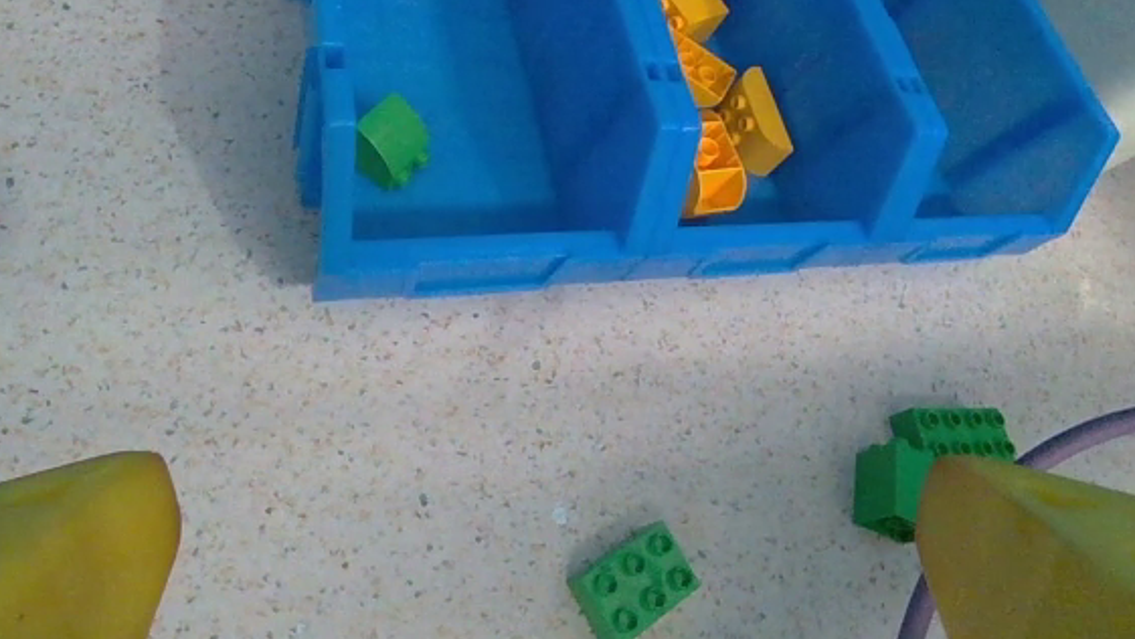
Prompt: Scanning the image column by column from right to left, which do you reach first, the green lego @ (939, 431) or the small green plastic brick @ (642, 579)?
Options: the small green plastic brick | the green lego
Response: the green lego

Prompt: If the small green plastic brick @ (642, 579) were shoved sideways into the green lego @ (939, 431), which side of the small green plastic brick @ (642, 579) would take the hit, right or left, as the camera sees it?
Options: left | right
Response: right

